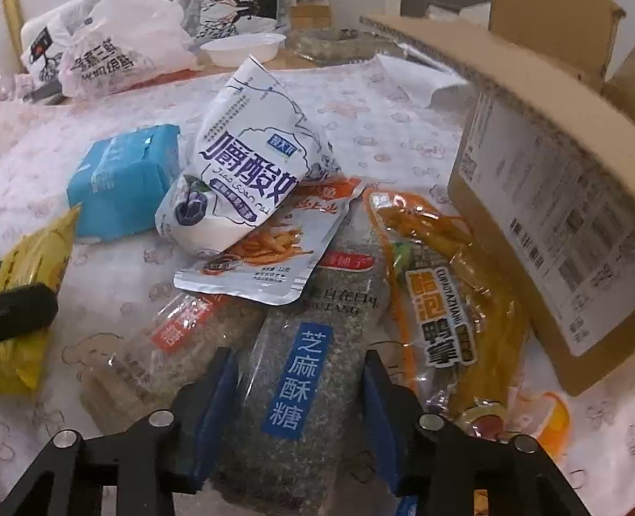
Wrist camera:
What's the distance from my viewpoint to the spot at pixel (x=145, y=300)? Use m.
0.155m
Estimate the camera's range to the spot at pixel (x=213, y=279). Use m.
0.146m
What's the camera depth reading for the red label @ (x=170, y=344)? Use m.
0.126m
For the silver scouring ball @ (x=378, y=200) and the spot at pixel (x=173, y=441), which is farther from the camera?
Not visible
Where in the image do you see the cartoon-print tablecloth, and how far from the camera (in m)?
(x=24, y=425), 0.097m
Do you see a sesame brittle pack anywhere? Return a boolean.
True
